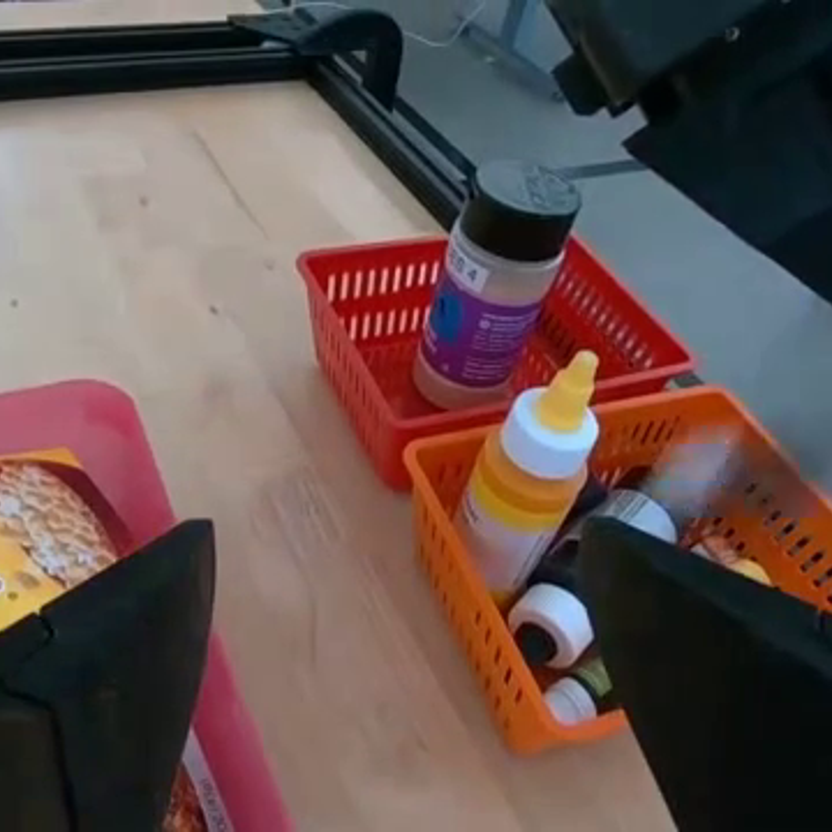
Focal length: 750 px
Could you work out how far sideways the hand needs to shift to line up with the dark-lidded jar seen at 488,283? 2.2 inches right
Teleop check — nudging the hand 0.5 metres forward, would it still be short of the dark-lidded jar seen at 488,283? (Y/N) N
